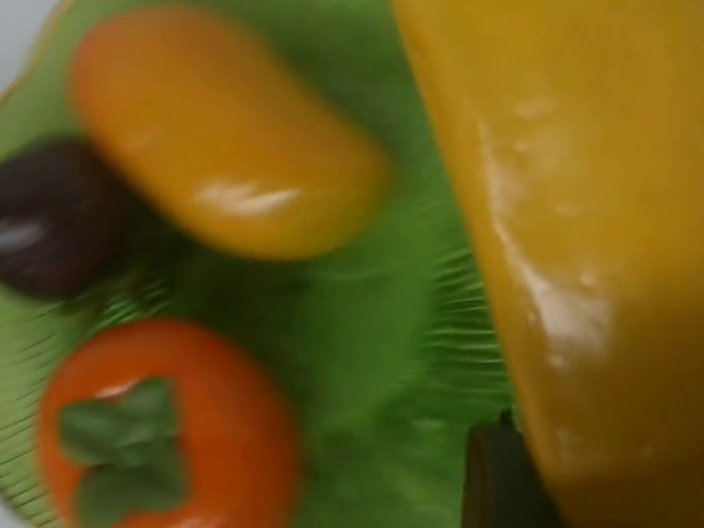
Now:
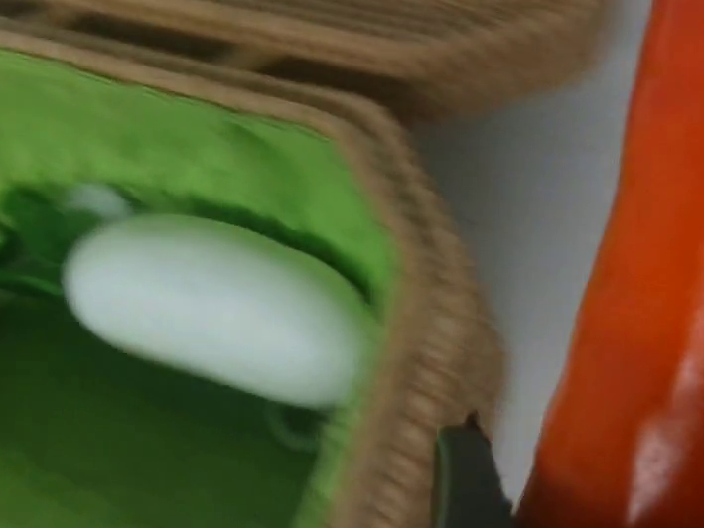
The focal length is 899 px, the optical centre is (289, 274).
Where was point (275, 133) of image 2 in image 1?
out of view
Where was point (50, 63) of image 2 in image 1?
out of view
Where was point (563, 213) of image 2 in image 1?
out of view
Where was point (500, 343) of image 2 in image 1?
out of view
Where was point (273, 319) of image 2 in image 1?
out of view
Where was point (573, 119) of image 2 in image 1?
out of view
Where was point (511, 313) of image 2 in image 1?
out of view
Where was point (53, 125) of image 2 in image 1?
out of view
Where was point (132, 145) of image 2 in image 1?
out of view
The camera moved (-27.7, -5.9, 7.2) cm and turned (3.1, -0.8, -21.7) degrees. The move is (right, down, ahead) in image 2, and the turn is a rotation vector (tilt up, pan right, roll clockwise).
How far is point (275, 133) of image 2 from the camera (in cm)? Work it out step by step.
In image 1: out of view, so can't triangulate
Depth by eye ≈ 26.6 cm
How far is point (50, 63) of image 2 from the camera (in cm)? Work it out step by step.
In image 1: out of view, so can't triangulate
Depth by eye ≈ 29.7 cm
